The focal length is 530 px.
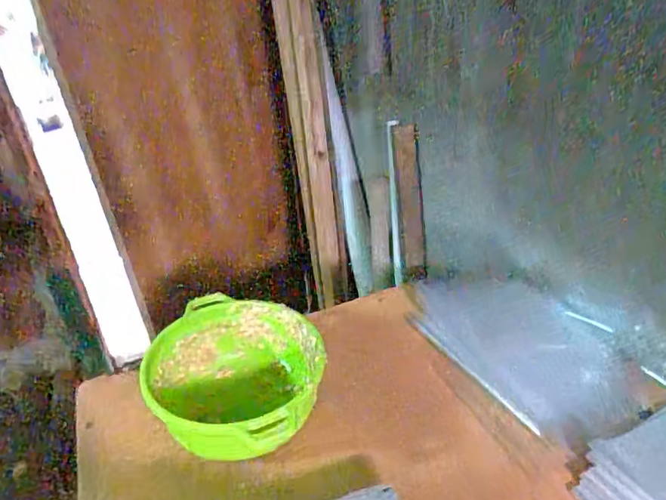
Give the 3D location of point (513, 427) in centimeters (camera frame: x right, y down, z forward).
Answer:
(22.2, 21.8, 64.8)

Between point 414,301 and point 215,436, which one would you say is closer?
point 215,436

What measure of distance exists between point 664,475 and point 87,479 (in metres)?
0.645

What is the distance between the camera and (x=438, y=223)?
126.8 centimetres

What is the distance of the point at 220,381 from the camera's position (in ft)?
2.332

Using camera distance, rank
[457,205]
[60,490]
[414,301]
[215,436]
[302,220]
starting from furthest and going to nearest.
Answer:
[457,205]
[302,220]
[414,301]
[60,490]
[215,436]

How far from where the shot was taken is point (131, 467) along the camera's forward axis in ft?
2.015

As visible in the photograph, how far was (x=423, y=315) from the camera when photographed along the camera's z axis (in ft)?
2.701

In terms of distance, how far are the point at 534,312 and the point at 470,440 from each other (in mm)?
286

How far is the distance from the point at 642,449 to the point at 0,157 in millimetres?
1654

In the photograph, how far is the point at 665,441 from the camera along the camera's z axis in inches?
24.13

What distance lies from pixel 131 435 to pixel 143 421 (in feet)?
0.074

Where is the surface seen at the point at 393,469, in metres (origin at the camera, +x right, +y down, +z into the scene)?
(0.069, 0.254, 0.612)

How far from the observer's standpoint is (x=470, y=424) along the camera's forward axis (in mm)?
656

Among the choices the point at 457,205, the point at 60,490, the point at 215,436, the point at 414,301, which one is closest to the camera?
the point at 215,436

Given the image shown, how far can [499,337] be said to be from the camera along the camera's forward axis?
33.57 inches

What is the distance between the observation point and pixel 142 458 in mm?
625

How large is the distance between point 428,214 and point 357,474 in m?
0.783

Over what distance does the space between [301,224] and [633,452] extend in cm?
63.0

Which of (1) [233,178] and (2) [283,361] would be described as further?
(1) [233,178]

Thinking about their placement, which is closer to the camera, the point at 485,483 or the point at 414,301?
the point at 485,483

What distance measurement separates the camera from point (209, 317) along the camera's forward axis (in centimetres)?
69.7

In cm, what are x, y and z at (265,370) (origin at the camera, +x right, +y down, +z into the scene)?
(-9.4, 16.7, 73.3)
